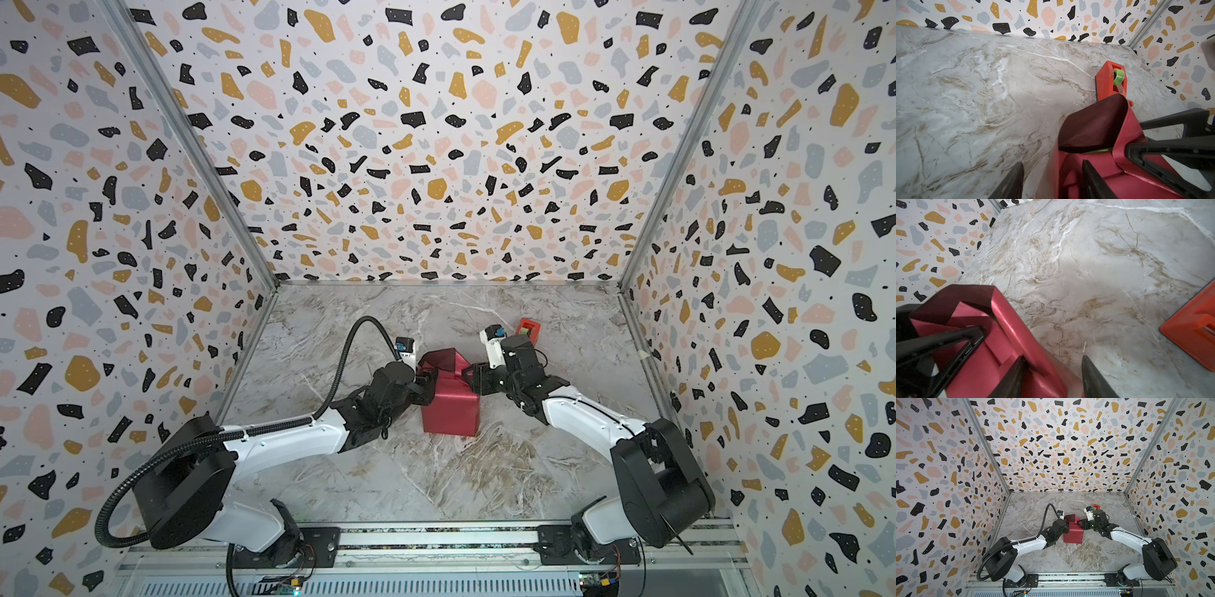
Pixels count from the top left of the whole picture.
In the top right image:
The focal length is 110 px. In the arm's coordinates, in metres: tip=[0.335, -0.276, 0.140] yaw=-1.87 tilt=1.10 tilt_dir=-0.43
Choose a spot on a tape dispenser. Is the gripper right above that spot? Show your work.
Tape dispenser: pixel (1111, 80)
Going straight down, the gripper lands at: (1034, 180)
Gap right in the image ≈ 0.178 m
Gap up in the image ≈ 0.203 m
Image right, in the arm's axes = (cos(yaw), sin(yaw)) = (cos(-1.87), sin(-1.87)) = (-0.295, -0.956)
Image up, in the arm's axes = (-sin(yaw), cos(yaw)) = (0.956, -0.295)
Move = gap right * image right + gap up * image up = 0.178 * (-0.295, -0.956) + 0.203 * (0.956, -0.295) = (0.142, -0.230) m
Target = tip + move = (0.335, -0.276) + (0.142, -0.230) = (0.477, -0.506) m
Length of the move = sqrt(0.142^2 + (-0.230)^2) = 0.270 m
Lined up (within 0.02 m)? 0.270 >= 0.02, so no
